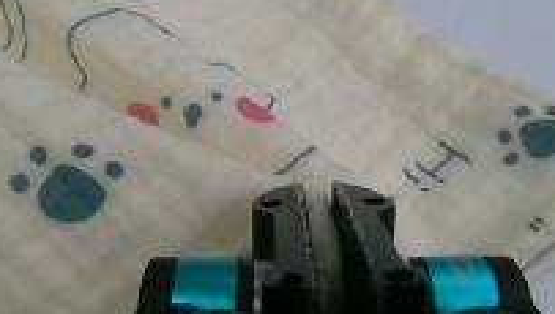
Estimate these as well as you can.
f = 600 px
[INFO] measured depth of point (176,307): 8cm
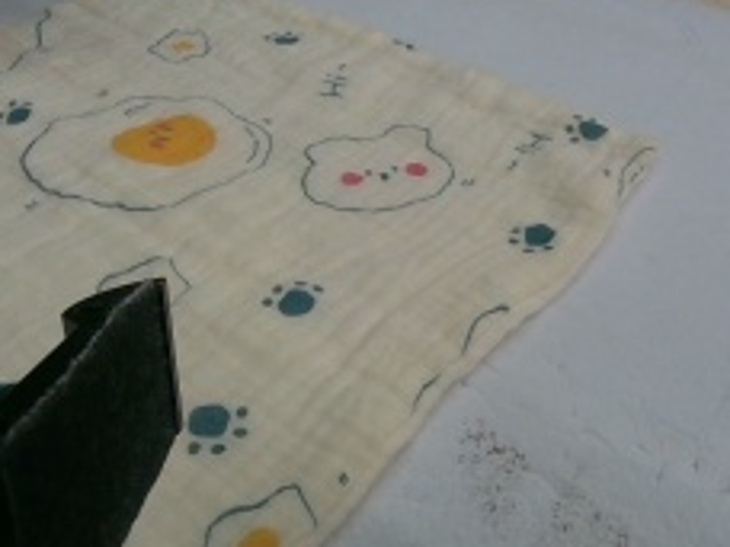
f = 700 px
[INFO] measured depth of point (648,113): 28cm
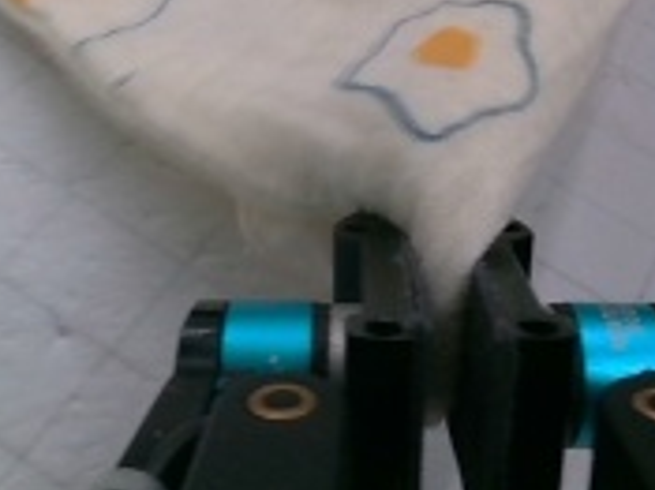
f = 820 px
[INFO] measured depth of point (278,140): 13cm
